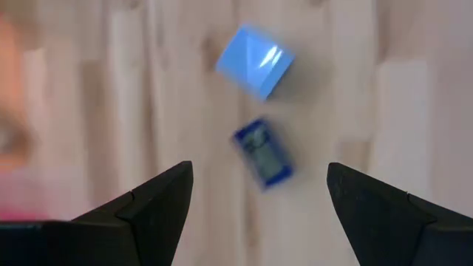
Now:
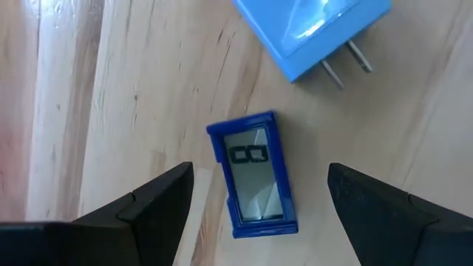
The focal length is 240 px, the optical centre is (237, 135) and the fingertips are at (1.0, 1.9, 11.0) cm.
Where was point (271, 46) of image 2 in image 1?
[249, 88]
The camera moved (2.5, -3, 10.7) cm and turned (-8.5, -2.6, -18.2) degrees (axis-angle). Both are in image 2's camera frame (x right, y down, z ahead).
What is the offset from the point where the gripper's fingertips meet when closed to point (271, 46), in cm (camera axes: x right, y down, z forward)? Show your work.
Match in image 1: (249, 88)
Lens distortion: small, but there's too little parallax to triangulate reliably
Depth ≈ 9.9 cm
Right of the camera = (x − centre x) × depth ÷ focal length = (271 − 237) × 9.9 ÷ 240 = 1.4 cm
Down from the camera = (y − centre y) × depth ÷ focal length = (46 − 135) × 9.9 ÷ 240 = -3.7 cm
From the fingertips = (right, down, depth) − fingertips = (1.4, -3.7, 9.9) − (1.0, 1.9, 11.0) = (0.4, -5.6, -1.1) cm
Would the fingertips close on that exact spot? no
